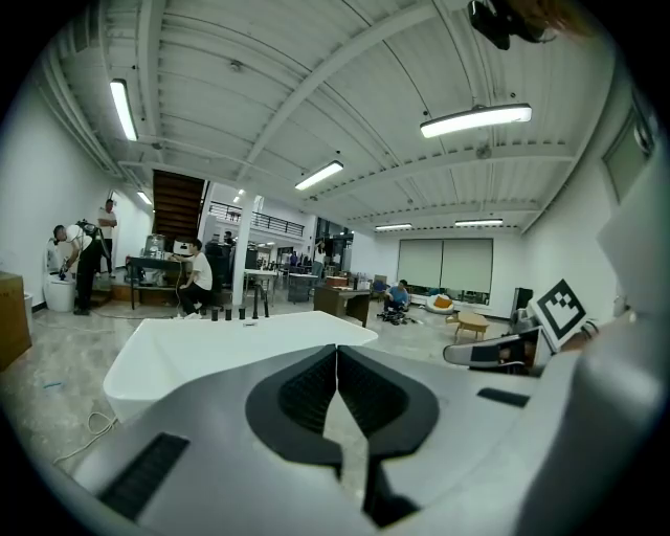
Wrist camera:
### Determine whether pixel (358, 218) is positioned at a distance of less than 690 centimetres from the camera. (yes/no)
Yes.

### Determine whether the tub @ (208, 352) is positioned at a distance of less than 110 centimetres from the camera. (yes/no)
Yes.

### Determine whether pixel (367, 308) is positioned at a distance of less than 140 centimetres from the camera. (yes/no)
No.

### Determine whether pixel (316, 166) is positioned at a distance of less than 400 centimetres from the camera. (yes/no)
Yes.

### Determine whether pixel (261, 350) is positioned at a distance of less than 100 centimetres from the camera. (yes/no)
Yes.

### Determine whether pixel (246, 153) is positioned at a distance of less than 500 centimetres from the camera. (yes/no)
Yes.

